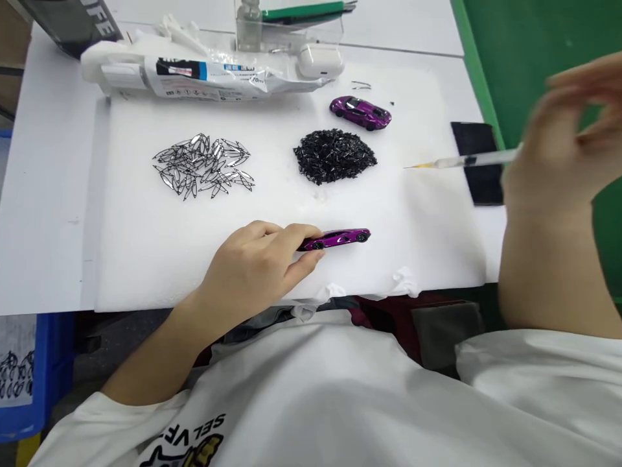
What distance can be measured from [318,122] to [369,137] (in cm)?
6.6

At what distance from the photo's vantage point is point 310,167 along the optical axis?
0.755 feet

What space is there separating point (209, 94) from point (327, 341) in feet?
1.341

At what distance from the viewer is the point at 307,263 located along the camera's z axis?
0.565 ft

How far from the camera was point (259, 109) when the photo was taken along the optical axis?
23.3cm

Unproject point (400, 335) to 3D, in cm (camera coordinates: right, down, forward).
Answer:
(31.2, 49.5, 82.4)

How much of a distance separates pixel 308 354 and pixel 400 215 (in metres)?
0.228

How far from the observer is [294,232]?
155 mm

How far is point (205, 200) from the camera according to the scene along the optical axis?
19.1cm

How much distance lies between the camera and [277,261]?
0.469ft

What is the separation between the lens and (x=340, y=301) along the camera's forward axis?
37.3 centimetres

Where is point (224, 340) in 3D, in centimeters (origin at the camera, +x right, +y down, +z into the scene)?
(-11.9, 19.6, 26.3)

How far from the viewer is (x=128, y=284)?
0.157m

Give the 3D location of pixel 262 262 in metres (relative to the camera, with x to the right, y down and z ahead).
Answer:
(-0.035, 0.027, 0.139)

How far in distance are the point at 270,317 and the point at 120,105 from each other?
15.49 inches

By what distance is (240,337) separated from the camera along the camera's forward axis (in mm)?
276

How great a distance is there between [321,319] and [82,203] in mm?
364
